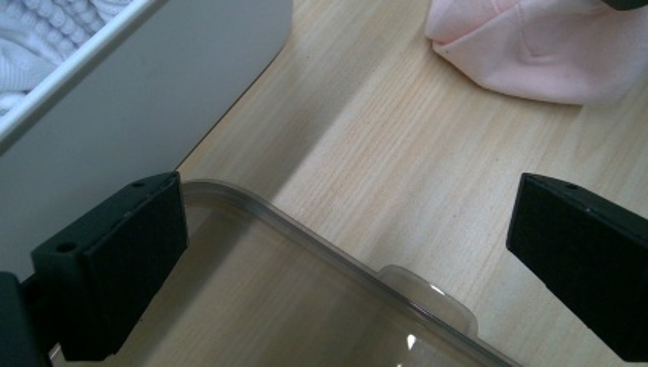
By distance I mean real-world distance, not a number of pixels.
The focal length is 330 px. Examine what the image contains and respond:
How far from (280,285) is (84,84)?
0.095 meters

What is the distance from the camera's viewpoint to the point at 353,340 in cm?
13.0

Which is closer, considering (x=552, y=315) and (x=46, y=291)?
(x=46, y=291)

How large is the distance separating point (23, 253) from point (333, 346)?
10.3cm

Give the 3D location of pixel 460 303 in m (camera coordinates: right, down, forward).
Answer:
(0.056, 0.049, 0.135)

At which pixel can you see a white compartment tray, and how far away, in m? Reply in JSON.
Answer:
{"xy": [152, 84], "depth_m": 0.101}

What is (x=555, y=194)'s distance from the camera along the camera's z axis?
7.5 cm

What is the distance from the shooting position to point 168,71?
0.104 meters

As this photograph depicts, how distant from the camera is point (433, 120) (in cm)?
15.9

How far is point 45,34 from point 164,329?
10.9 centimetres

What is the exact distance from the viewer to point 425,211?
14.6 cm

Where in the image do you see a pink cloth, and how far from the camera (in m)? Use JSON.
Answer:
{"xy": [534, 46], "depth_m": 0.148}

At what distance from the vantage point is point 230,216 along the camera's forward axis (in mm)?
143

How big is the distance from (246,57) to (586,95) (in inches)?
6.22

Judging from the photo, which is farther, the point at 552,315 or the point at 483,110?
the point at 483,110

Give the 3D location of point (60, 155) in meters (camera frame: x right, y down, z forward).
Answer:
(-0.069, -0.007, 0.087)

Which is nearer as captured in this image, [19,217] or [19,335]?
[19,335]

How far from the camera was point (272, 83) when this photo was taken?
0.536ft

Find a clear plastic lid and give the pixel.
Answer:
(252, 305)

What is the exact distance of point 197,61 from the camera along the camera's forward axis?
4.49 inches
